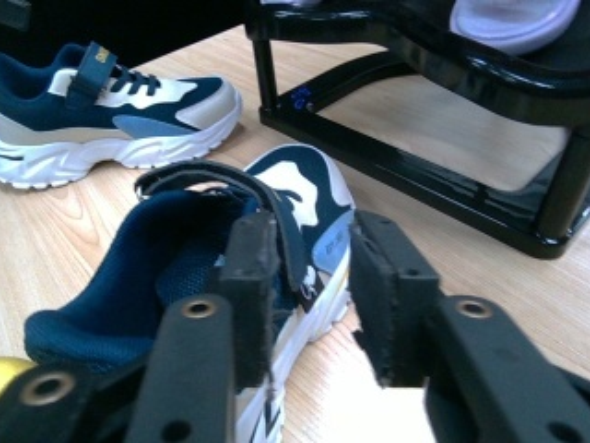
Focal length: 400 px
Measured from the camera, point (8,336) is 230 millimeters away.
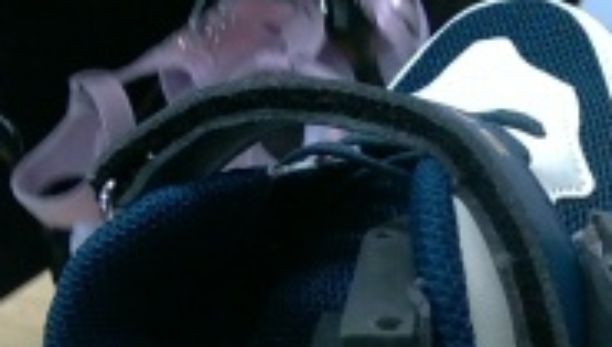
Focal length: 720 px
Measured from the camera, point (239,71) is 383 millimeters away.
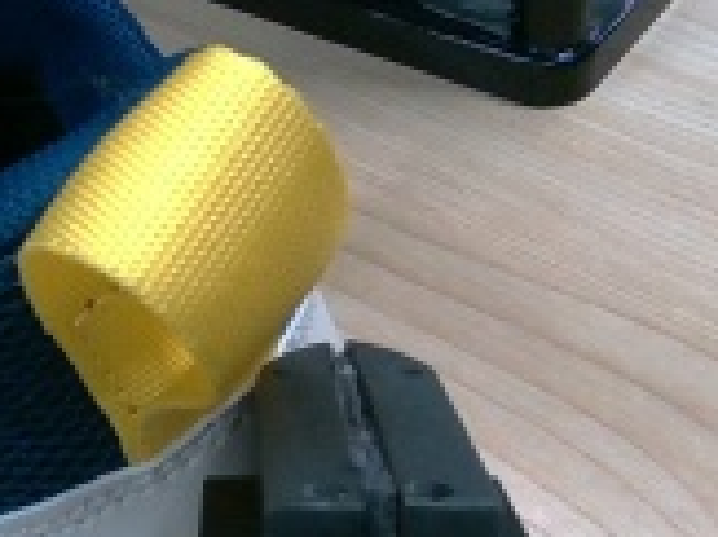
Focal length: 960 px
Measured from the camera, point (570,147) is 235 millimeters away.
